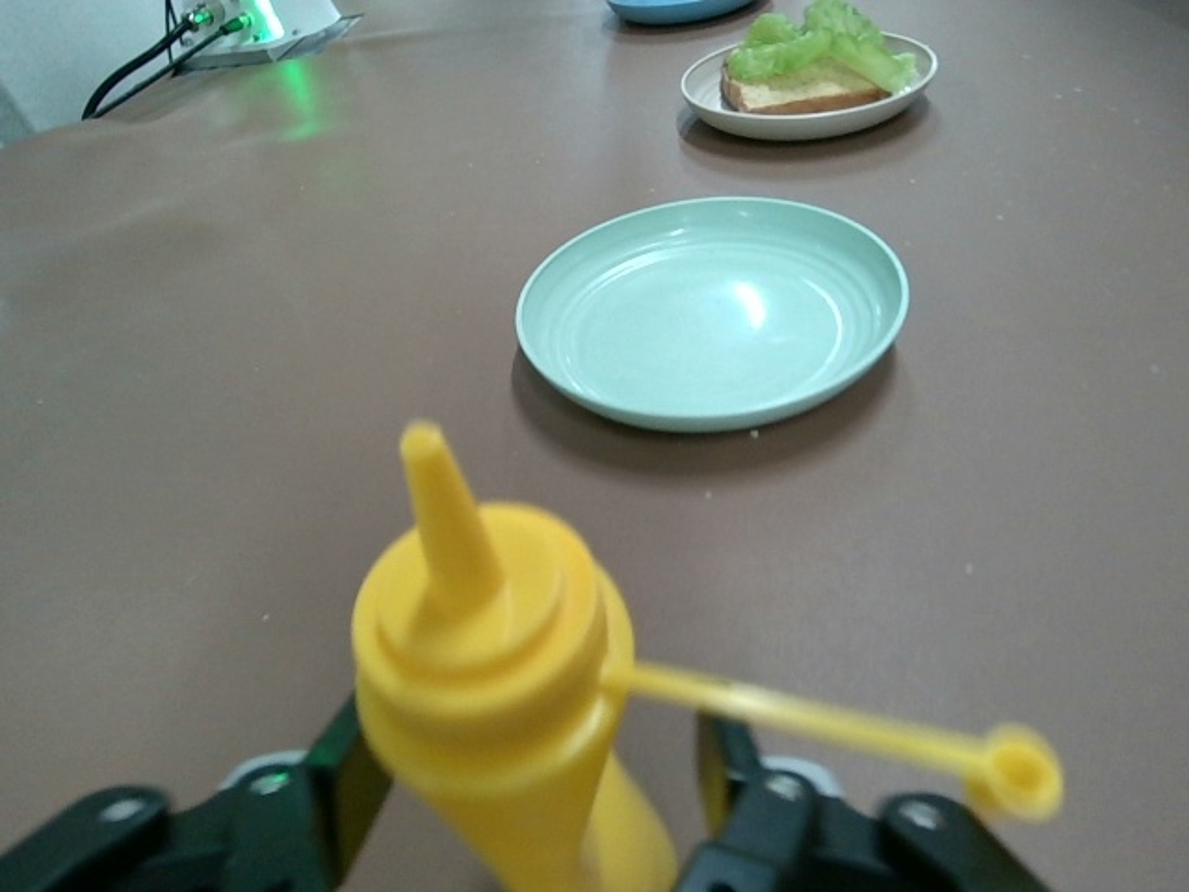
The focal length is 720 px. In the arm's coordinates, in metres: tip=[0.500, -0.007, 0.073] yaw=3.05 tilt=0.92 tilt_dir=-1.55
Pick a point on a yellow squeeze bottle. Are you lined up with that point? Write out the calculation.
Yellow squeeze bottle: pixel (489, 627)
Spot straight below the gripper: (551, 710)
Error right in the picture ~ 0.007 m (measured parallel to the ground, though from here the point appears left of the landing spot)
Error up in the picture ~ -0.022 m (measured parallel to the ground, though from here the point appears above the landing spot)
Picture right, in the arm's axes = (cos(yaw), sin(yaw)) = (cos(3.05), sin(3.05)) = (-0.996, 0.091)
Picture up, in the arm's axes = (-sin(yaw), cos(yaw)) = (-0.091, -0.996)
Move = error right * picture right + error up * picture up = 0.007 * (-0.996, 0.091) + (-0.022) * (-0.091, -0.996) = (-0.005, 0.023) m
Goal = tip + move = (0.500, -0.007) + (-0.005, 0.023) = (0.495, 0.016) m
Distance to move = sqrt((-0.005)**2 + 0.023**2) = 0.024 m
Lined up (within 0.02 m)? 0.024 >= 0.02, so no
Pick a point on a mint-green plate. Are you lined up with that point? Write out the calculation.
Mint-green plate: pixel (708, 314)
Spot straight below the gripper: (551, 710)
Error right in the picture ~ 0.064 m
Error up in the picture ~ 0.252 m
Picture right, in the arm's axes = (cos(yaw), sin(yaw)) = (cos(3.05), sin(3.05)) = (-0.996, 0.091)
Picture up, in the arm's axes = (-sin(yaw), cos(yaw)) = (-0.091, -0.996)
Move = error right * picture right + error up * picture up = 0.064 * (-0.996, 0.091) + 0.252 * (-0.091, -0.996) = (-0.087, -0.245) m
Goal = tip + move = (0.500, -0.007) + (-0.087, -0.245) = (0.413, -0.252) m
Distance to move = sqrt((-0.087)**2 + (-0.245)**2) = 0.260 m
Lined up (within 0.02 m)? 0.260 >= 0.02, so no
